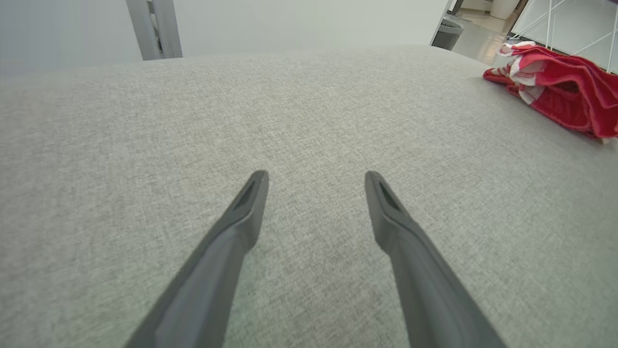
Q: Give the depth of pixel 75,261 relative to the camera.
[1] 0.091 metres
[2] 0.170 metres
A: 1
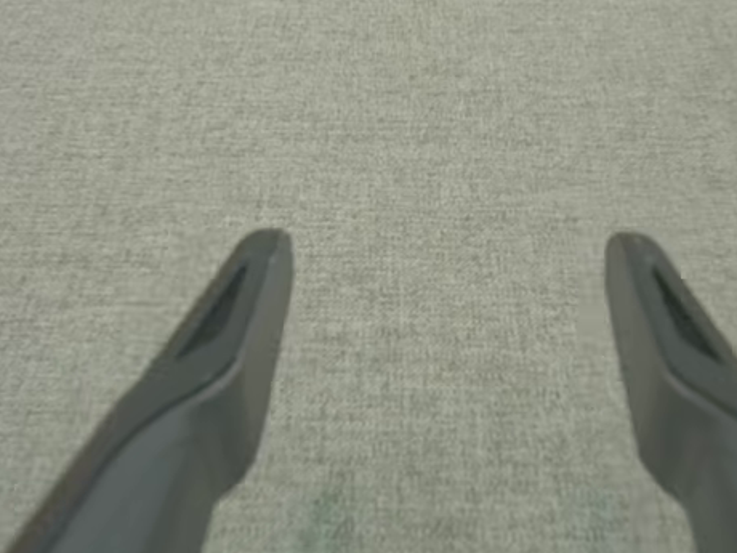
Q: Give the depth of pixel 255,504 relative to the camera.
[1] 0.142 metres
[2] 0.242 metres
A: 1
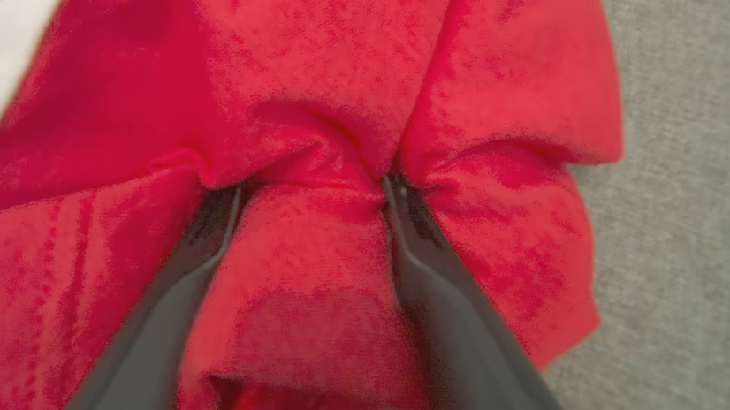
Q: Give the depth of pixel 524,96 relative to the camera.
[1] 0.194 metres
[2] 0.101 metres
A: 2
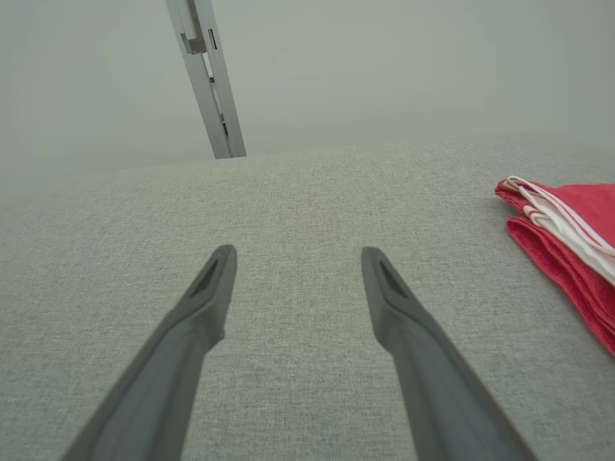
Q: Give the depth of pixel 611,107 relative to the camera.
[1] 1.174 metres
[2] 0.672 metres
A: 2
